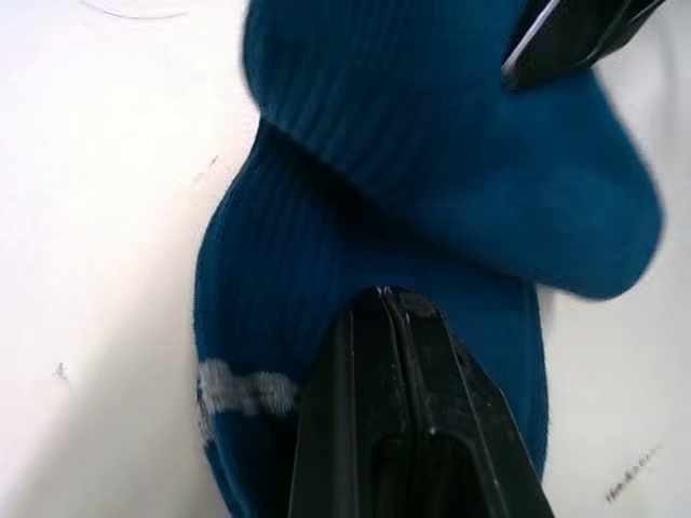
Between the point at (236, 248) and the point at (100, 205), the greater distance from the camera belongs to the point at (100, 205).
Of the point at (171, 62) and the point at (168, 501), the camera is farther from the point at (171, 62).
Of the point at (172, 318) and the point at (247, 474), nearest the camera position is the point at (247, 474).
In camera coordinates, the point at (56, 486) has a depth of 8 centimeters.
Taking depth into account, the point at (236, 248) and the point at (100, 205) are 6 centimeters apart.
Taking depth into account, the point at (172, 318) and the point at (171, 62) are 10 centimeters apart.
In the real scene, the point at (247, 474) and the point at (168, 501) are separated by 2 centimeters, point to point.
